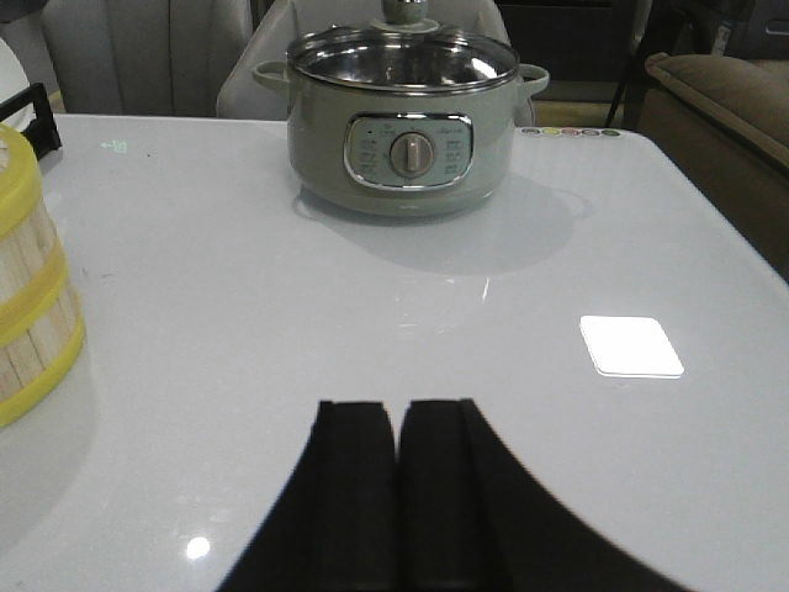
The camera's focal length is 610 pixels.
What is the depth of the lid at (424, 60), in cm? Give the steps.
True span ~ 22.9 cm
Edge pixels: (289, 60), (518, 60)
Span in pixels = 518 - 289 = 229 px
Depth = focal length * true span / span in pixels = 610 * 22.9 / 229 = 61.0 cm
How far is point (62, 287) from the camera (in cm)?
42.2
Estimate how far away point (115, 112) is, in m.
1.475
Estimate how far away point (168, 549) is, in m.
0.321
